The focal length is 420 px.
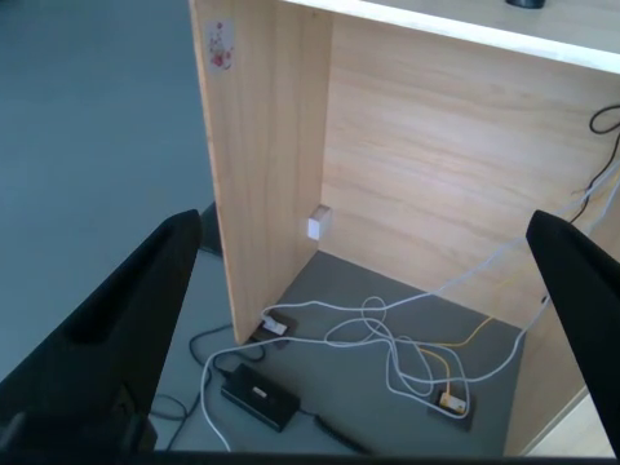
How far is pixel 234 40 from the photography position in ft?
2.267

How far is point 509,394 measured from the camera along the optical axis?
42.20 inches

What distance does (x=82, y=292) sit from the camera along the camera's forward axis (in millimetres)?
1348

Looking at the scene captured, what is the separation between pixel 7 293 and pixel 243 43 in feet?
3.763

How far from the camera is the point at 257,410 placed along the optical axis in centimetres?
101.5

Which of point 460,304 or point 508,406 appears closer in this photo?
point 508,406

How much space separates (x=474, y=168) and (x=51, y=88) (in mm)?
2165

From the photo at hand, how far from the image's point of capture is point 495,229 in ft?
3.523

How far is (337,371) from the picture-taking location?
1130 mm

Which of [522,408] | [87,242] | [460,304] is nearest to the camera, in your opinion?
[522,408]

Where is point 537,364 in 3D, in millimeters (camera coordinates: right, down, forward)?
(548, 318, 975)

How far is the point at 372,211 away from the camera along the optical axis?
1228mm

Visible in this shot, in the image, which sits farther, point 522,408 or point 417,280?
point 417,280

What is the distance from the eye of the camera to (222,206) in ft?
2.742

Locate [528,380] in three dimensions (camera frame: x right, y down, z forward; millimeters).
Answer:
(538, 364, 998)

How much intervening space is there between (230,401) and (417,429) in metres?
0.472

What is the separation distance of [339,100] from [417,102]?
0.661 ft

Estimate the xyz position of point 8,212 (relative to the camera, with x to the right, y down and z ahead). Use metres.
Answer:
(-1.105, -0.073, 1.617)

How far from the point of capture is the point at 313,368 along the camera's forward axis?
3.732 feet

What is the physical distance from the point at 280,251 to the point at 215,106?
1.759 feet

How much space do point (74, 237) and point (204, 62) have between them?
1.128 metres

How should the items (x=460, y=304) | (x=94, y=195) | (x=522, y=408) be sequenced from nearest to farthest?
(x=522, y=408)
(x=460, y=304)
(x=94, y=195)

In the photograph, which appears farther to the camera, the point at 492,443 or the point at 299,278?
the point at 299,278
